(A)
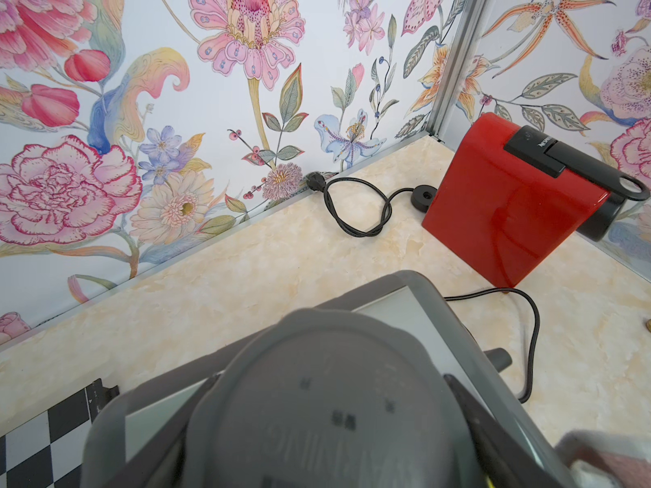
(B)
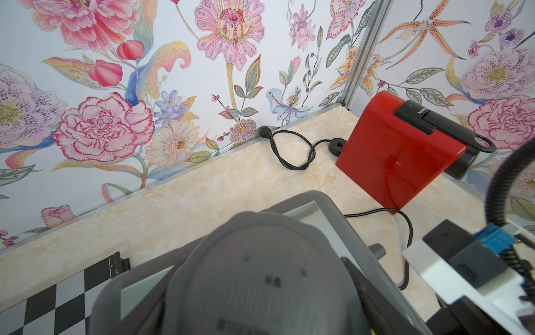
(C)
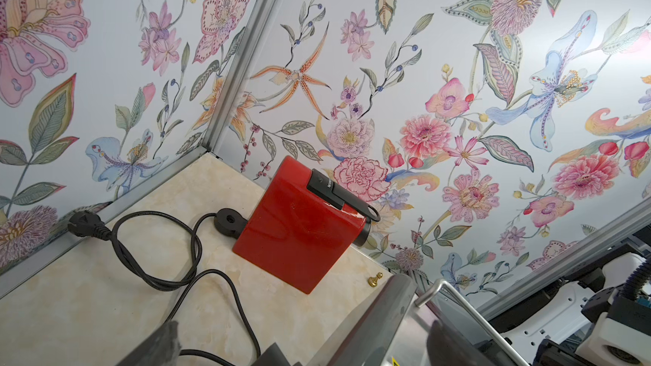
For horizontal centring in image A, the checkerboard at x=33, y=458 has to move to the right.
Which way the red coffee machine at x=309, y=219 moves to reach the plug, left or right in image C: left.
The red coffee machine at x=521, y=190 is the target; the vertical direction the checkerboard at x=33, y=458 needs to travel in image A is up.
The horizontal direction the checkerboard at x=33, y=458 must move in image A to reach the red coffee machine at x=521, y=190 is right.
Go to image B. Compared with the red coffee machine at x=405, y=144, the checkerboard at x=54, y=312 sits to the left in the photo.
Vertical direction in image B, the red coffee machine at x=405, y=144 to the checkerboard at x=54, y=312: down.
